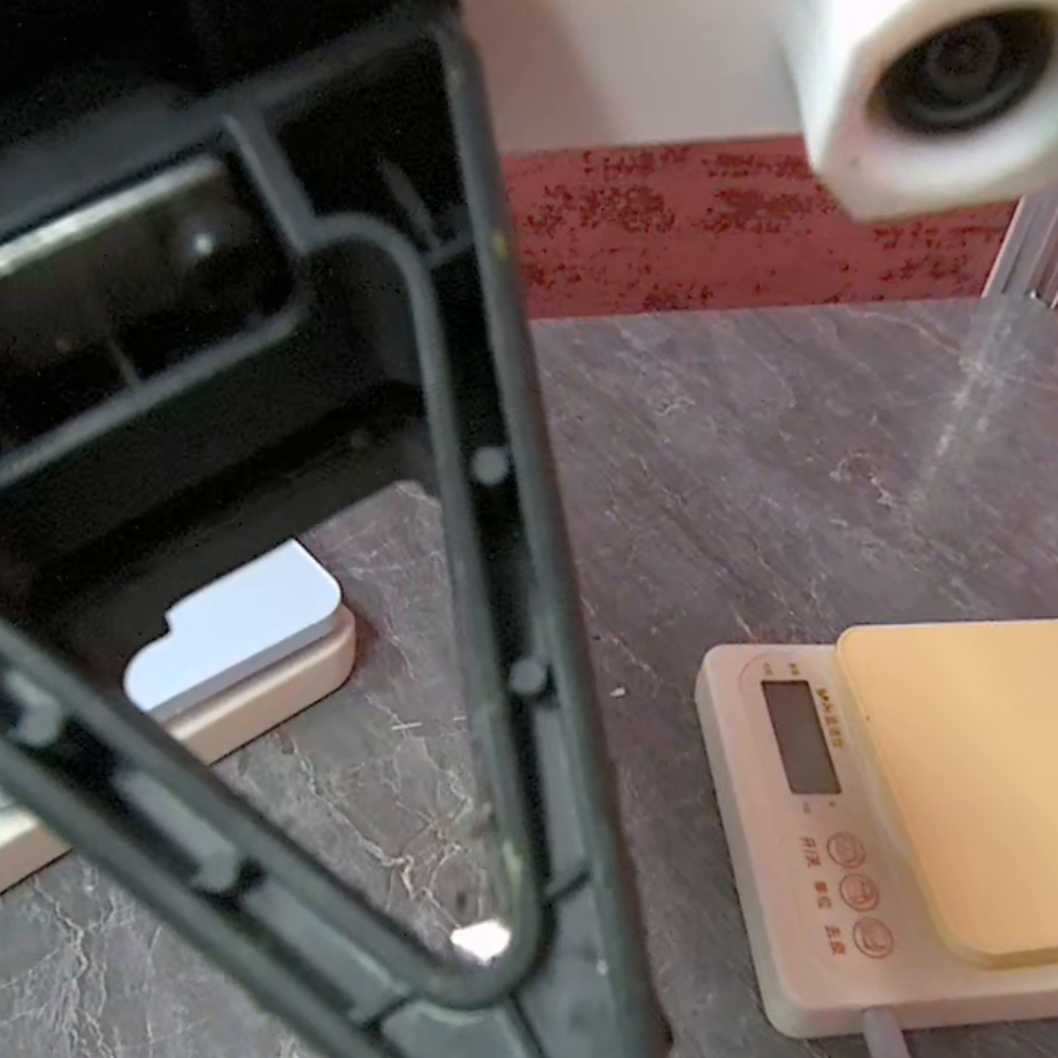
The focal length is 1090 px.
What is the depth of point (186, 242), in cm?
7.7
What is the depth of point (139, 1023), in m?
0.29
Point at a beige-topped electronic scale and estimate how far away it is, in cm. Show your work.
Location: (991, 836)
Edges: (981, 623), (1014, 1019)
Size in the image = sqrt((1014 - 981)^2 + (1019 - 623)^2) = 397 px
Actual size: about 13.6 cm
Depth = focal length * actual size / size in the image = 1090 * 13.6 / 397 = 37.3 cm
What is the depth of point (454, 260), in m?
0.08
